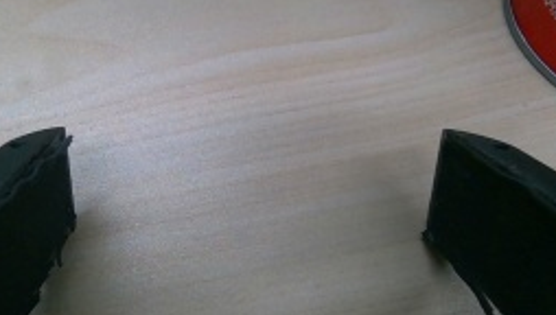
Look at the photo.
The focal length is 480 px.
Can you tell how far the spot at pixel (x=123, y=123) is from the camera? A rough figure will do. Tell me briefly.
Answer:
I'd estimate 11 cm.
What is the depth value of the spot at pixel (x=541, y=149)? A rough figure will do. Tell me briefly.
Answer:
It's about 13 cm away.
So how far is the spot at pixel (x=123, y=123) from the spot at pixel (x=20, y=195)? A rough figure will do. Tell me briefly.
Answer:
It's about 5 cm.
